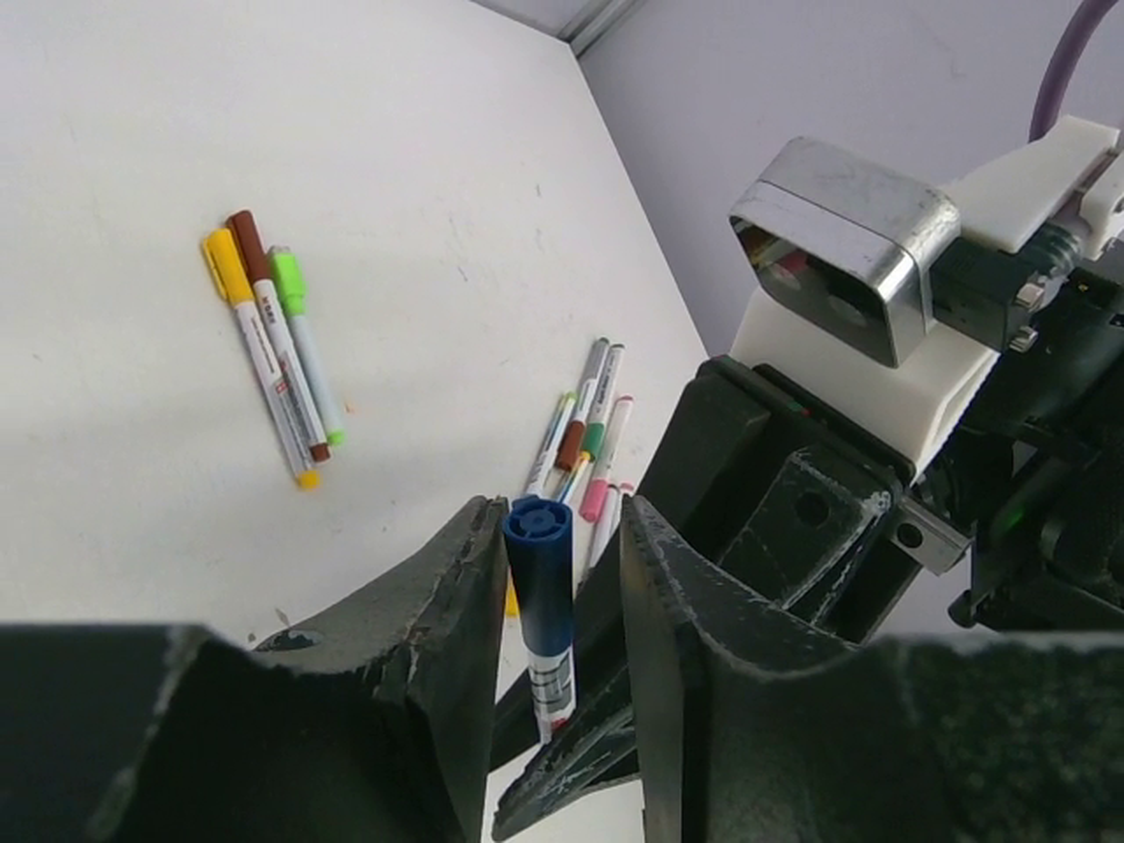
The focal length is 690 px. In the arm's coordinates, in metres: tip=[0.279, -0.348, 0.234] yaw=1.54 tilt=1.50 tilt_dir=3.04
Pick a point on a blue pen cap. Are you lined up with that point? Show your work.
Blue pen cap: pixel (540, 525)
Going straight down, the gripper lands at: (199, 679)
Gap right in the picture ≈ -0.020 m, ignoring height (the point only appears right of the landing spot because of the viewpoint)
Gap up in the picture ≈ -0.015 m, ignoring height (the point only appears above the landing spot because of the viewpoint)
Picture right, in the arm's axes = (cos(yaw), sin(yaw)) = (cos(1.54), sin(1.54)) = (0.031, 1.000)
Picture up, in the arm's axes = (-sin(yaw), cos(yaw)) = (-1.000, 0.031)
Move = gap right × picture right + gap up × picture up = -0.020 × (0.031, 1.000) + (-0.015) × (-1.000, 0.031) = (0.014, -0.020) m
Goal = tip + move = (0.279, -0.348) + (0.014, -0.020) = (0.293, -0.368) m
Length of the move = √(0.014² + (-0.020)²) = 0.024 m
Lined up (within 0.02 m)? 0.024 ≥ 0.02, so no
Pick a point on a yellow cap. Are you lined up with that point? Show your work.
Yellow cap: pixel (220, 250)
Going straight down, the gripper lands at: (199, 679)
Gap right in the picture ≈ -0.056 m, ignoring height (the point only appears right of the landing spot because of the viewpoint)
Gap up in the picture ≈ 0.197 m
Picture right, in the arm's axes = (cos(yaw), sin(yaw)) = (cos(1.54), sin(1.54)) = (0.031, 1.000)
Picture up, in the arm's axes = (-sin(yaw), cos(yaw)) = (-1.000, 0.031)
Move = gap right × picture right + gap up × picture up = -0.056 × (0.031, 1.000) + 0.197 × (-1.000, 0.031) = (-0.199, -0.050) m
Goal = tip + move = (0.279, -0.348) + (-0.199, -0.050) = (0.080, -0.398) m
Length of the move = √((-0.199)² + (-0.050)²) = 0.205 m
Lined up (within 0.02 m)? 0.205 ≥ 0.02, so no
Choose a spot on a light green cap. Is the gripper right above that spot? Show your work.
Light green cap: pixel (283, 262)
Going straight down, the gripper lands at: (199, 679)
Gap right in the picture ≈ -0.027 m, ignoring height (the point only appears right of the landing spot because of the viewpoint)
Gap up in the picture ≈ 0.207 m
Picture right, in the arm's axes = (cos(yaw), sin(yaw)) = (cos(1.54), sin(1.54)) = (0.031, 1.000)
Picture up, in the arm's axes = (-sin(yaw), cos(yaw)) = (-1.000, 0.031)
Move = gap right × picture right + gap up × picture up = -0.027 × (0.031, 1.000) + 0.207 × (-1.000, 0.031) = (-0.208, -0.021) m
Goal = tip + move = (0.279, -0.348) + (-0.208, -0.021) = (0.071, -0.369) m
Length of the move = √((-0.208)² + (-0.021)²) = 0.209 m
Lined up (within 0.02 m)? 0.209 ≥ 0.02, so no
